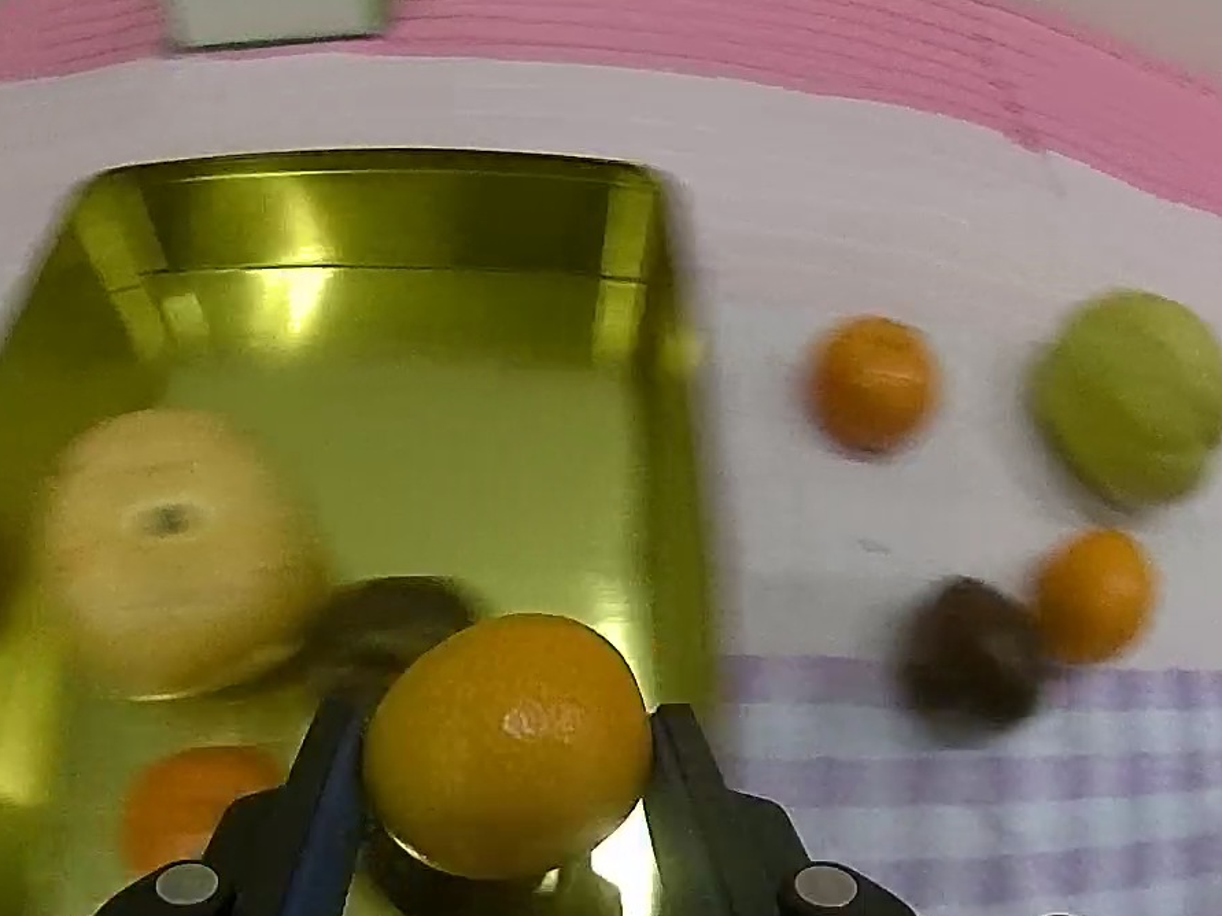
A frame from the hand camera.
- Pick the item nearer the photo's left edge: the orange located at [509, 749] or the big green fruit located at [1133, 396]?
= the orange
- From which side of the photo should a sideways-moving cover start so that the dark brown fruit located at [974, 656] stays visible longer than the orange located at [509, 749], right or left?
= left
- If objects were handed over in order from the top of the image to the bottom, which of the orange located at [509, 749] or the big green fruit located at [1133, 396] would be handed over last?
= the orange
- Dragging both straight at the camera, does the orange located at [509, 749] reach it before the dark brown fruit located at [974, 656]?
= yes
- Pulling a blind down over this picture from the top, which disappears first: the big green fruit located at [1133, 396] or the dark brown fruit located at [974, 656]?
= the big green fruit
